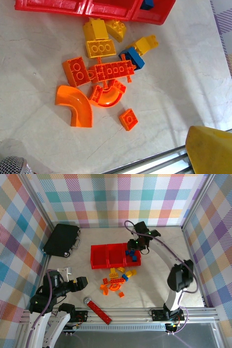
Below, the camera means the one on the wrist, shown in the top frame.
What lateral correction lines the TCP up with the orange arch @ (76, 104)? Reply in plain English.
0.7 inches left or so.
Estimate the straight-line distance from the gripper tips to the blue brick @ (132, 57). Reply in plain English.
12.8 inches.
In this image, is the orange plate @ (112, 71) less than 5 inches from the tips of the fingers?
no
